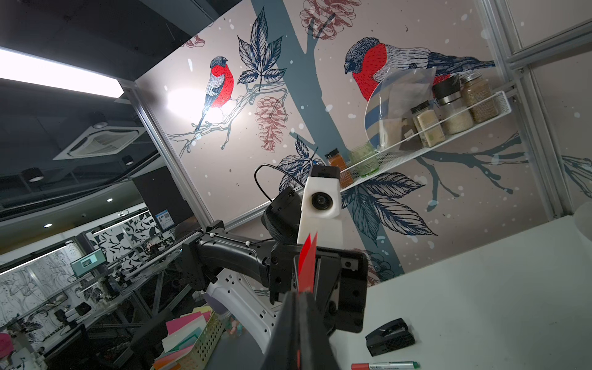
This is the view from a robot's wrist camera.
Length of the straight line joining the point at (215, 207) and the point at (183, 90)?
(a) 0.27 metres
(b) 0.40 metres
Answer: b
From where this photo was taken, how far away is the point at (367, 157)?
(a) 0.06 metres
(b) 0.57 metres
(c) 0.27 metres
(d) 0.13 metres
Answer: b
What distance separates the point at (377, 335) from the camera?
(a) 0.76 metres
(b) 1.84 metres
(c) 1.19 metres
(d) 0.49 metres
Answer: d
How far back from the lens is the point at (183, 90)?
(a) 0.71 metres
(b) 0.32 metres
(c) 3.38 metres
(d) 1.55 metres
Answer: a
